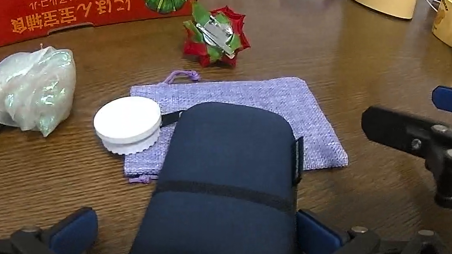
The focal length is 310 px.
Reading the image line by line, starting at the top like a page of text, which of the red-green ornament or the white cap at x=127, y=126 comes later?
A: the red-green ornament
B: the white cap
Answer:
B: the white cap
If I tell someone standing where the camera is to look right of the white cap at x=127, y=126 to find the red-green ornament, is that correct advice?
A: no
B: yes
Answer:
B: yes
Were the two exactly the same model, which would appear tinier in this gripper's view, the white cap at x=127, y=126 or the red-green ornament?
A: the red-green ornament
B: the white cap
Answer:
A: the red-green ornament
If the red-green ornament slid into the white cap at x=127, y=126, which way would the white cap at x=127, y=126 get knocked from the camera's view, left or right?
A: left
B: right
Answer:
A: left
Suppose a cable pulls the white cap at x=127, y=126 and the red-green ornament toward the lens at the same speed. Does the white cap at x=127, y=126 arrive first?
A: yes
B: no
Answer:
A: yes
